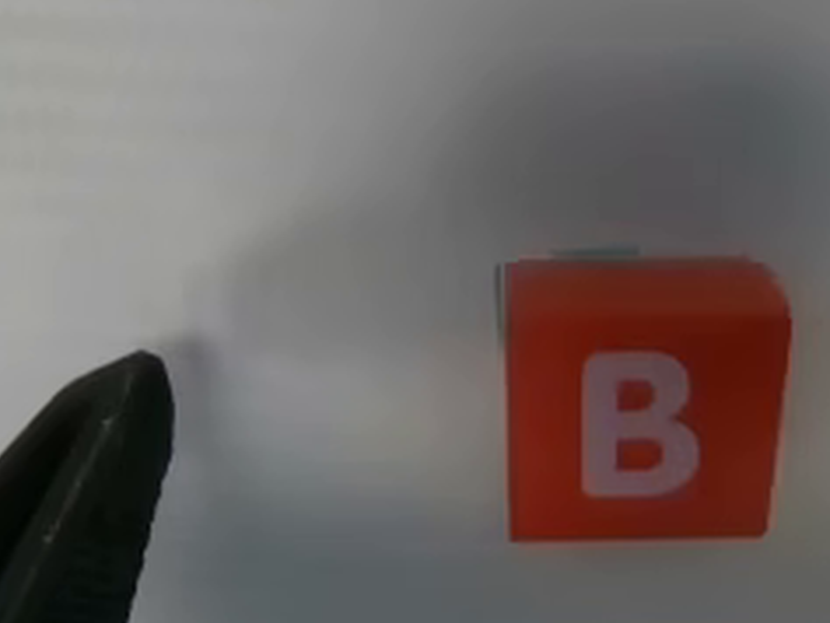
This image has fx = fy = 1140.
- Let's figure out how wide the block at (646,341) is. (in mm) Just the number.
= 29
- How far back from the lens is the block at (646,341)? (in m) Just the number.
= 0.115
